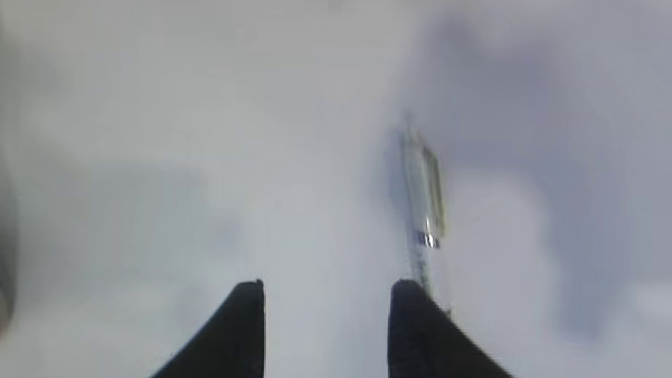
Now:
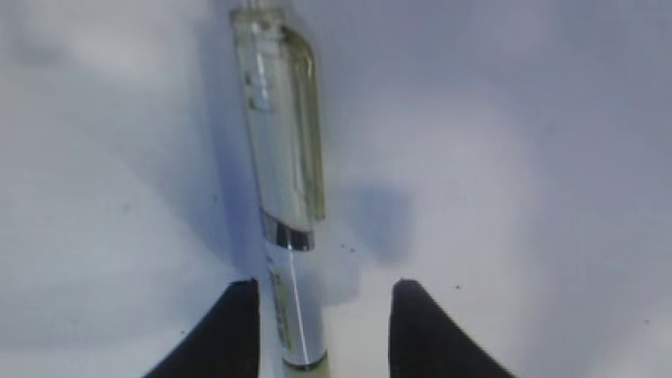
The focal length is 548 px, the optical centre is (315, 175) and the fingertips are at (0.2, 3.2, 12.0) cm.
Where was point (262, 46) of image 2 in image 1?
[416, 155]
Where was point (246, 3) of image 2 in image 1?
[408, 139]
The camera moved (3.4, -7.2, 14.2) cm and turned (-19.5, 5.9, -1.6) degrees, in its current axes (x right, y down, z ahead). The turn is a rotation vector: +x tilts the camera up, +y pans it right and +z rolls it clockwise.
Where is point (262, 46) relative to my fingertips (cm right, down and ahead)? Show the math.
Same point in image 1: (416, 155)
Lens distortion: small
Corrected for the turn = (416, 155) rotated by (19.5, -5.9, 1.6) degrees = (367, -38)
Shift in x = 367 - 262 = 105 px
Pixels from centre = 367 - 315 = 52 px
Depth = (focal length * move right - pixels from centre * move ahead) / shift = (548 * 3.4 - 52 * 14.2) / 105 = (1863.2 - 738.4) / 105 = 1124.8 / 105 = 10.7 cm
Right of the camera = (x - centre x) * depth / focal length = (262 - 315) * 10.7 / 548 = -1.0 cm
Down from the camera = (y - centre y) * depth / focal length = (46 - 175) * 10.7 / 548 = -2.5 cm
Offset = (right, down, depth) - fingertips = (-1.0, -2.5, 10.7) - (0.2, 3.2, 12.0) = (-1.2, -5.7, -1.3) cm
Would closing now pinch that exact spot? no
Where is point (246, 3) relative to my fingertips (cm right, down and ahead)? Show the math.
Same point in image 1: (408, 139)
Lens distortion: small
Corrected for the turn = (408, 139) rotated by (19.5, -5.9, 1.6) degrees = (359, -57)
Shift in x = 359 - 246 = 113 px
Pixels from centre = 359 - 315 = 44 px
Depth = (focal length * move right - pixels from centre * move ahead) / shift = (548 * 3.4 - 44 * 14.2) / 113 = (1863.2 - 624.8) / 113 = 1238.4 / 113 = 11.0 cm
Right of the camera = (x - centre x) * depth / focal length = (246 - 315) * 11.0 / 548 = -1.4 cm
Down from the camera = (y - centre y) * depth / focal length = (3 - 175) * 11.0 / 548 = -3.5 cm
Offset = (right, down, depth) - fingertips = (-1.4, -3.5, 11.0) - (0.2, 3.2, 12.0) = (-1.6, -6.7, -1.0) cm
Would closing now pinch that exact spot? no
